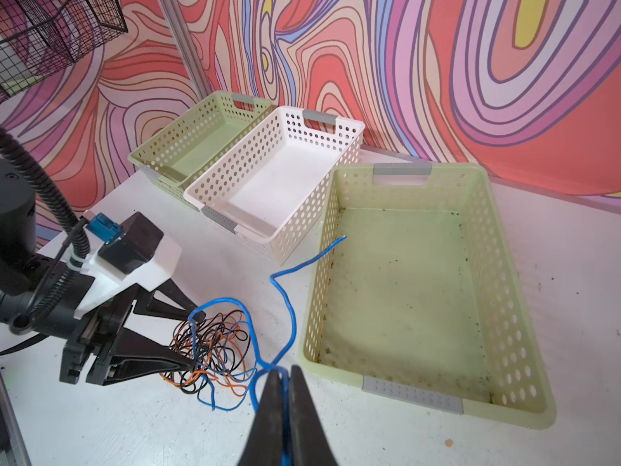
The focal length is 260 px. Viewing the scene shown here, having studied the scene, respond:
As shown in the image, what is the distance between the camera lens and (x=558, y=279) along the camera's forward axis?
1.218 ft

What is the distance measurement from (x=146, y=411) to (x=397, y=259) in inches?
15.69

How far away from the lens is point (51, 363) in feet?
1.212

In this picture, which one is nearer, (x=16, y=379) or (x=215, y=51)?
(x=16, y=379)

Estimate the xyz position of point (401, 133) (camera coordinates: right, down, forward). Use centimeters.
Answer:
(18.1, -19.1, 55.6)

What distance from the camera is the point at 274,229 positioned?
0.471 metres

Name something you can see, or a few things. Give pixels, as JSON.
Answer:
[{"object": "blue cable", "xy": [288, 310]}]

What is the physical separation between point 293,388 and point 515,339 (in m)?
0.284

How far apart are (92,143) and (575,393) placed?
0.942 m

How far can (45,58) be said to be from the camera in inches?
17.97

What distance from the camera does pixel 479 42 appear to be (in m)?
0.407

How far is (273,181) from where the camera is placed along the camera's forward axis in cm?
54.5

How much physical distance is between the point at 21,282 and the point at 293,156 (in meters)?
0.489

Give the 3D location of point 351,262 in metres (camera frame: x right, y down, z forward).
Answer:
(0.059, 0.043, 0.413)

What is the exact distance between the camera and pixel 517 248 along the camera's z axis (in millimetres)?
403

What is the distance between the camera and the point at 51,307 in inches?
7.23

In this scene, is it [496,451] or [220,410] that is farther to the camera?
[220,410]

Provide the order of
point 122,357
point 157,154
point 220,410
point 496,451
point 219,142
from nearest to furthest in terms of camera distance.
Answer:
point 122,357, point 496,451, point 220,410, point 157,154, point 219,142
